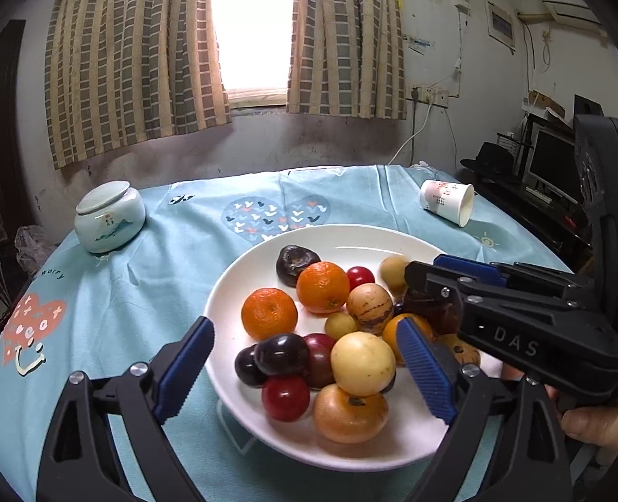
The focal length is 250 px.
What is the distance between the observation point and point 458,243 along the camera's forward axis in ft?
1.02

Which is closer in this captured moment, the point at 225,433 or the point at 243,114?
the point at 225,433

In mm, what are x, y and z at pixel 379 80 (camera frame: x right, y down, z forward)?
(253, -605, 708)

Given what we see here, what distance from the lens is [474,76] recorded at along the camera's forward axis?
2.678 feet

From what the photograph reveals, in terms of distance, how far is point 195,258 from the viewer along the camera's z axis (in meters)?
0.29

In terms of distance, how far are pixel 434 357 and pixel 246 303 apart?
143mm

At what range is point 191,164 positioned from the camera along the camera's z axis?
888 mm

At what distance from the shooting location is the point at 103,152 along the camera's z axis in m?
0.70

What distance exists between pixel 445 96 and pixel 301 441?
4.336 feet

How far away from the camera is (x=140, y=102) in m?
0.61

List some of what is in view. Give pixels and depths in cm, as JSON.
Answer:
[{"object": "white plate", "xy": [231, 284], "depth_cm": 22.1}, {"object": "pale lidded ceramic jar", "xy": [110, 217], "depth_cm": 28.0}, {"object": "paper cup", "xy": [448, 203], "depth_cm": 34.5}]

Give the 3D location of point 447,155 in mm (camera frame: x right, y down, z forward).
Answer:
(699, -474, 1046)

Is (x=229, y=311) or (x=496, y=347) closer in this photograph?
(x=496, y=347)

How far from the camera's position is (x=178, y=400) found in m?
0.07

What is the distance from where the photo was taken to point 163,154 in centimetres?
83.5

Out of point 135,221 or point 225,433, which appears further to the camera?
point 135,221

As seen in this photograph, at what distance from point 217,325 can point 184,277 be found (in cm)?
10.7

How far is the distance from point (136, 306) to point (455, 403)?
28.3 centimetres
